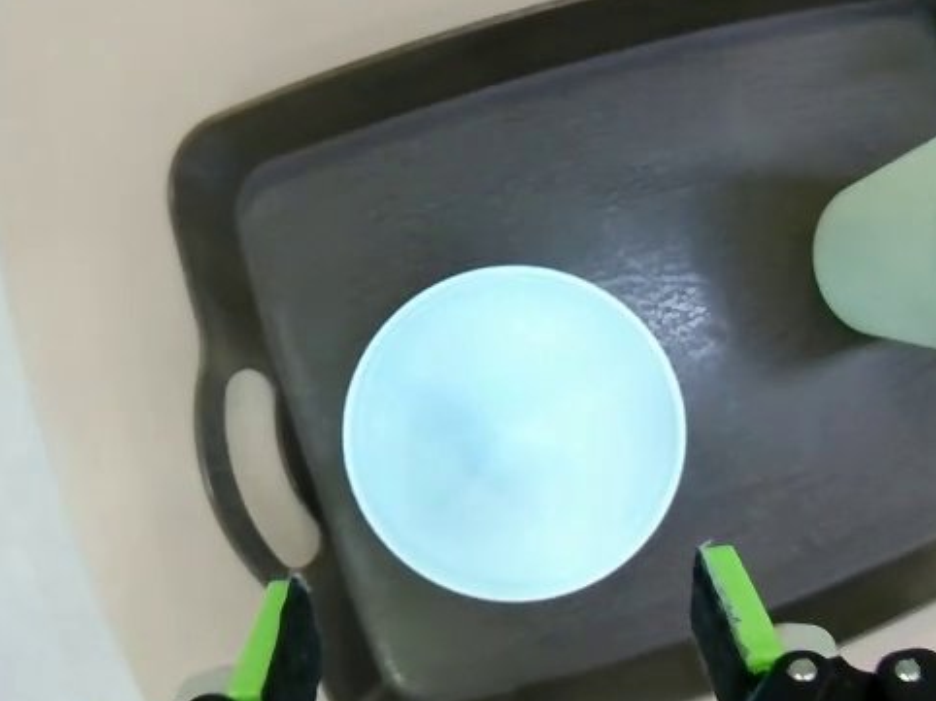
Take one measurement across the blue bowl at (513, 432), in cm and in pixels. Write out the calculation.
Actual span ≈ 12.0 cm
Edges: (342, 434), (686, 434)
Span in pixels = 686 − 342 = 344 px
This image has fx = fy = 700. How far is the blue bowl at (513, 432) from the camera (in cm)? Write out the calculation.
Distance = focal length × actual span ÷ span in pixels = 700 × 12.0 ÷ 344 = 24.4 cm
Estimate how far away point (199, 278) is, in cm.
26.9
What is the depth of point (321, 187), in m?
0.279
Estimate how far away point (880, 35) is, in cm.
28.3
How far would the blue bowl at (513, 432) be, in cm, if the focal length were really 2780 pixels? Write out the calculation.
Distance = focal length × actual span ÷ span in pixels = 2780 × 12.0 ÷ 344 = 97.0 cm
